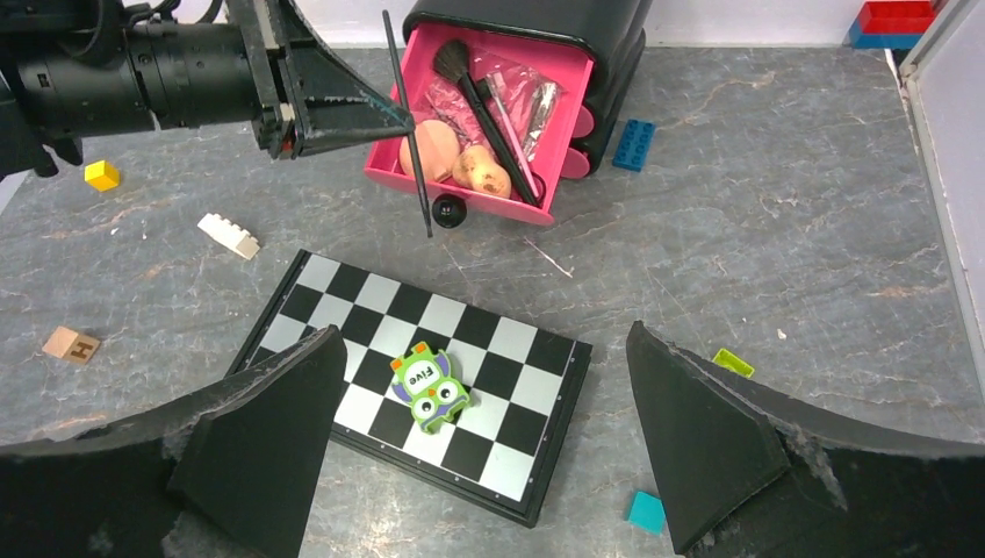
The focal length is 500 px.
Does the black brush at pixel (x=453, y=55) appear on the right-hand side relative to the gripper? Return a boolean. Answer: False
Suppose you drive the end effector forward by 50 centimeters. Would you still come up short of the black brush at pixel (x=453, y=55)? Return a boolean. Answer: False
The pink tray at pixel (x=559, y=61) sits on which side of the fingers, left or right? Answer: My answer: right.
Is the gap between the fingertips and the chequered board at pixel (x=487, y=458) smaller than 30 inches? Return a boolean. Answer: True
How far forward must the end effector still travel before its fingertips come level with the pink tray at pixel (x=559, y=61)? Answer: The pink tray at pixel (x=559, y=61): 345 millimeters.
